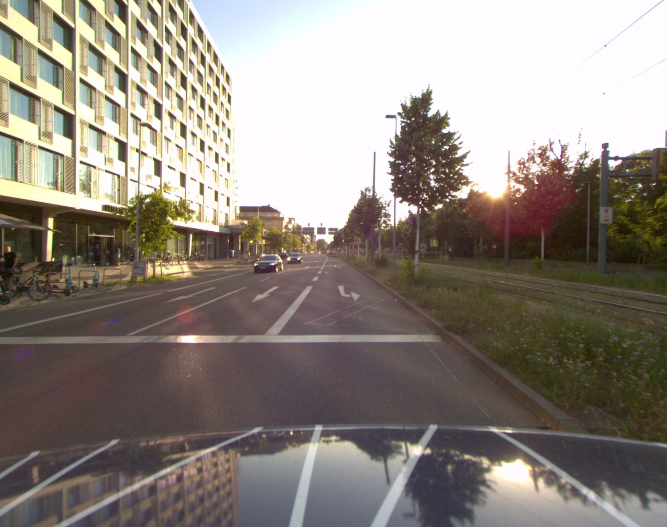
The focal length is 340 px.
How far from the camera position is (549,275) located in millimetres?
20101

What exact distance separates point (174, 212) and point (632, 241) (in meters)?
36.3

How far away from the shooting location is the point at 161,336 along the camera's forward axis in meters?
7.00

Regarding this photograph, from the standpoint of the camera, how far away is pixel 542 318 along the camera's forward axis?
6.95m

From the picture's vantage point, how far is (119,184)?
26.3 meters

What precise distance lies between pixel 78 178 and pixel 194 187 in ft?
66.5

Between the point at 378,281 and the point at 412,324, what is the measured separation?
9.30 metres

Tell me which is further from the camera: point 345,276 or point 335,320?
point 345,276

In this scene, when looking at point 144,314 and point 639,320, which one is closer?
point 639,320

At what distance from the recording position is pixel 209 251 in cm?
5623

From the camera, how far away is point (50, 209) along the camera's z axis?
21.5m

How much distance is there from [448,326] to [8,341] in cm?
903

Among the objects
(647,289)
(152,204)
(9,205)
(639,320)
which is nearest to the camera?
(639,320)

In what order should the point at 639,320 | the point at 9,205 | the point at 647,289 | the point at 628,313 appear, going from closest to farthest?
the point at 639,320 → the point at 628,313 → the point at 647,289 → the point at 9,205

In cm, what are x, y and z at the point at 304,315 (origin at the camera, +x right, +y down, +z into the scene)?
(-81, 138, 909)

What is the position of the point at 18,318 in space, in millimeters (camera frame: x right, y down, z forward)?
(-8987, 1553, 9271)

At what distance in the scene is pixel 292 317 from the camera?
28.8 feet

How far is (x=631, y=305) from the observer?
1052cm

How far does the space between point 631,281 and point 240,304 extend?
15.8 metres

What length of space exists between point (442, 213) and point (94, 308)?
39916 mm

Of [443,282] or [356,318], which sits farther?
[443,282]

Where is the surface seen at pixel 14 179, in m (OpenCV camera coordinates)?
(-17.48, -4.56, 17.63)

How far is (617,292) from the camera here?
1379 centimetres
